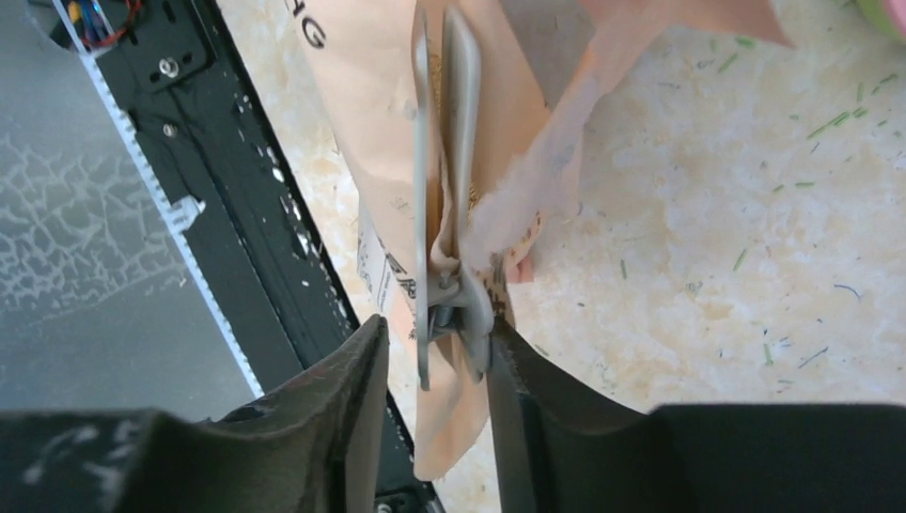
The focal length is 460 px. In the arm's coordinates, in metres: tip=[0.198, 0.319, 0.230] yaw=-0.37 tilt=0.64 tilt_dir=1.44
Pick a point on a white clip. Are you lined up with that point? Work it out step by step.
White clip: pixel (451, 296)
Spot straight below the gripper: (441, 323)
Offset right in the picture: about 0.006 m
Offset up in the picture: about 0.015 m
Picture right, in the arm's axes = (cos(yaw), sin(yaw)) = (cos(-0.37), sin(-0.37)) = (0.932, -0.362)
Picture up, in the arm's axes = (-sin(yaw), cos(yaw)) = (0.362, 0.932)
Move = offset right * picture right + offset up * picture up = 0.006 * (0.932, -0.362) + 0.015 * (0.362, 0.932) = (0.011, 0.012) m
Target = tip + move = (0.198, 0.319) + (0.011, 0.012) = (0.209, 0.331) m
Length of the move = sqrt(0.011^2 + 0.012^2) = 0.016 m
Lined up (within 0.02 m)? 0.016 < 0.02, so yes
